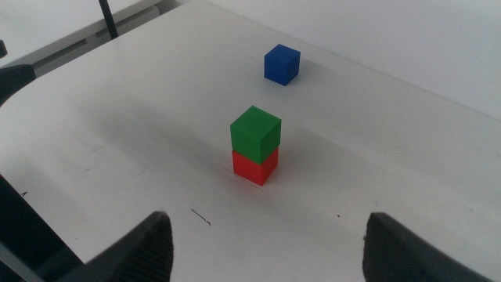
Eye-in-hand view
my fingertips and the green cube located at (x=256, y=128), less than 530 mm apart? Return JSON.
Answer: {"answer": true}
